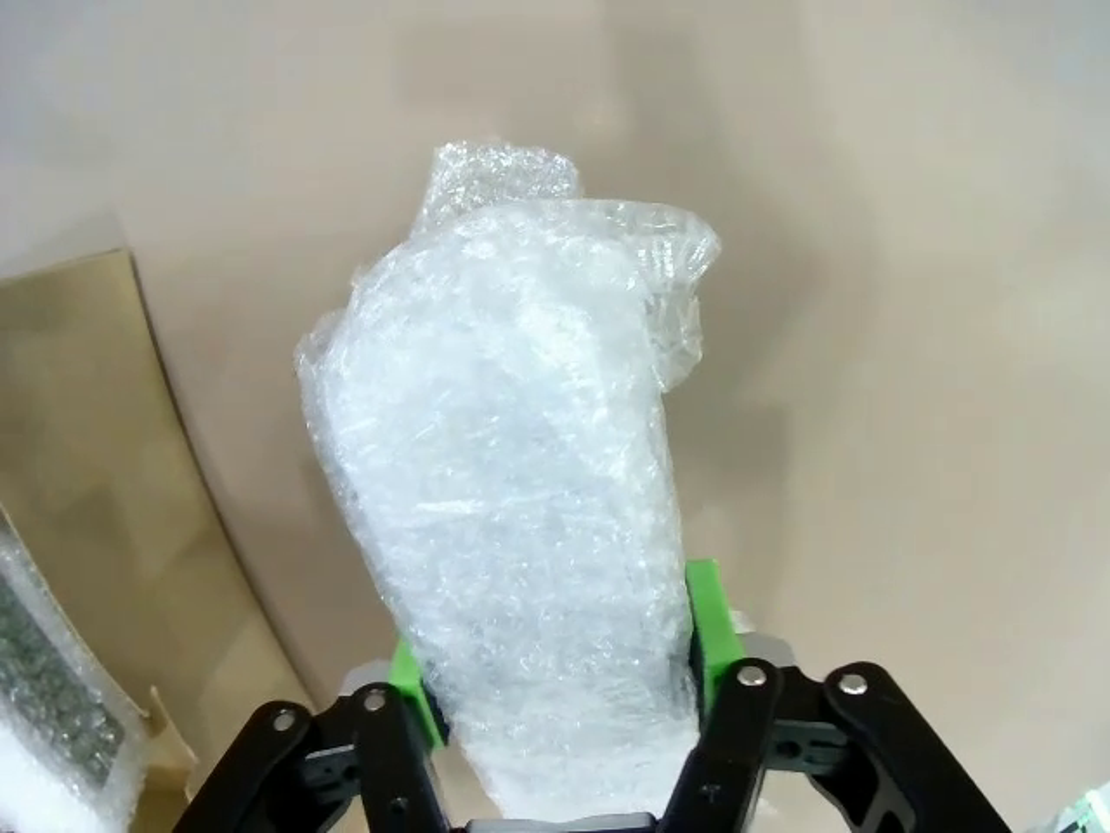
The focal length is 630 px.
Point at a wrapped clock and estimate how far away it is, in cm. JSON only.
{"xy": [522, 523], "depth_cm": 10.0}
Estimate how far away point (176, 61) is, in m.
0.136
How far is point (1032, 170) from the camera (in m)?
0.151
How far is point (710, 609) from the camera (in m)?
0.119
